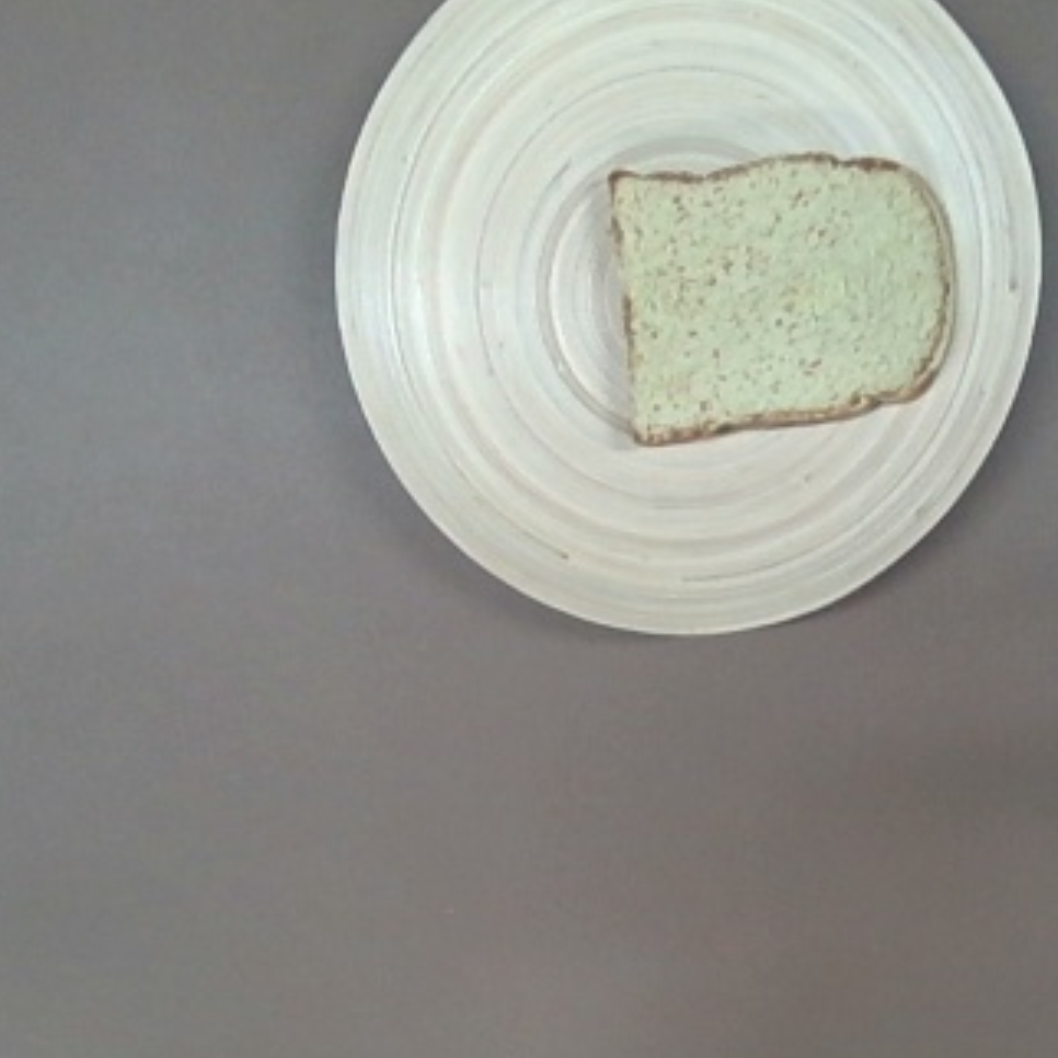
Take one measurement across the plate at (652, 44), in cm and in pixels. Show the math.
Actual size ≈ 30.0 cm
Edges: (336, 274), (1039, 274)
Apparent size = 1039 − 336 = 703 px
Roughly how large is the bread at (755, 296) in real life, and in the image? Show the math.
Actual size ≈ 13.9 cm
Edges: (627, 309), (950, 277)
Apparent size = √((950 − 627)² + (309 − 277)²) = 325 px
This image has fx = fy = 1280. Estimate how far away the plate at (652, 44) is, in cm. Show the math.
Depth = focal length × actual size ÷ apparent size = 1280 × 30.0 ÷ 703 = 54.6 cm
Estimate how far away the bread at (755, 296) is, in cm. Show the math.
Depth = focal length × actual size ÷ apparent size = 1280 × 13.9 ÷ 325 = 54.7 cm
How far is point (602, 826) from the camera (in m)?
0.638
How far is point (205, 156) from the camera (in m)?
0.578
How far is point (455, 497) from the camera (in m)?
0.575
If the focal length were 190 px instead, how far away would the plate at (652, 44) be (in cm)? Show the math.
Depth = focal length × actual size ÷ apparent size = 190 × 30.0 ÷ 703 = 8.1 cm
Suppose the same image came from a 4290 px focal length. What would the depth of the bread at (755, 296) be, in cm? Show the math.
Depth = focal length × actual size ÷ apparent size = 4290 × 13.9 ÷ 325 = 183.5 cm
